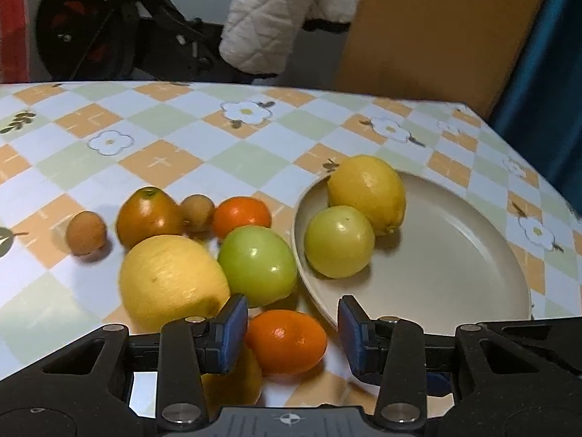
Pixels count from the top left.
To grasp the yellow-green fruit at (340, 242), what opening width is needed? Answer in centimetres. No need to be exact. Looks like 5 cm.
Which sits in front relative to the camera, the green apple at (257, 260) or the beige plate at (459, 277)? I'd say the green apple.
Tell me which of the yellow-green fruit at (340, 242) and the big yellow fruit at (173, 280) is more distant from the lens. It would be the yellow-green fruit.
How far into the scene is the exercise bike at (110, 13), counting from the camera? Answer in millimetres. I'd say 903 mm.
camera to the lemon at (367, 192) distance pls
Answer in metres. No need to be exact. Estimated at 0.26 m.
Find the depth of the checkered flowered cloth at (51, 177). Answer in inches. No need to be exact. About 10 in from the camera.
